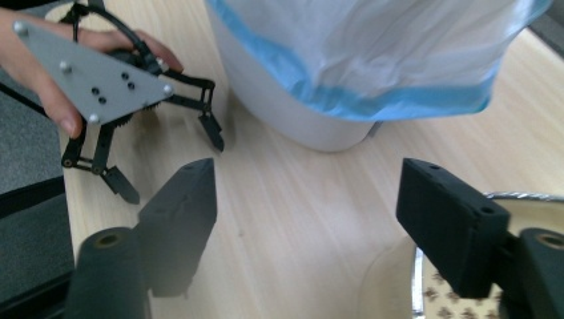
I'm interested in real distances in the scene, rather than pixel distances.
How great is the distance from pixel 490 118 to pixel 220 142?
0.305 meters

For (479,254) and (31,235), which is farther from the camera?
(31,235)

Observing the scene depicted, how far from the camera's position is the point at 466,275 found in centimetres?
7.2

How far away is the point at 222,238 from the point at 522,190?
305mm

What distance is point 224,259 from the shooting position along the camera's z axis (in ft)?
0.868

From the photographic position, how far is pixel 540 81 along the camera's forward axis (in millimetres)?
350

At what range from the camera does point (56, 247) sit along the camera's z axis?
1.087 ft

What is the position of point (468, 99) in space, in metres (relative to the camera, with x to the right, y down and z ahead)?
(0.105, -0.034, 0.161)

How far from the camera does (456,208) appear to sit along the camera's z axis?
0.242 ft

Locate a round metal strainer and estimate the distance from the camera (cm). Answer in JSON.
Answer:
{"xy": [436, 295], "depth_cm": 16.0}

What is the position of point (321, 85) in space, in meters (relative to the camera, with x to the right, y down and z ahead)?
(0.024, -0.045, 0.177)

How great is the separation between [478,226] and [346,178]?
0.231 m

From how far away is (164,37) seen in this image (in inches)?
15.05

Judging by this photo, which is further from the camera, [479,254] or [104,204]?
[104,204]

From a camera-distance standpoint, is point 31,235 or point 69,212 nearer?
point 69,212

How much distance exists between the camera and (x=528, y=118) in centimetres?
32.8

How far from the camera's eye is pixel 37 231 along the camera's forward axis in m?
0.338

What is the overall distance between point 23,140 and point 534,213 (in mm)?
1403
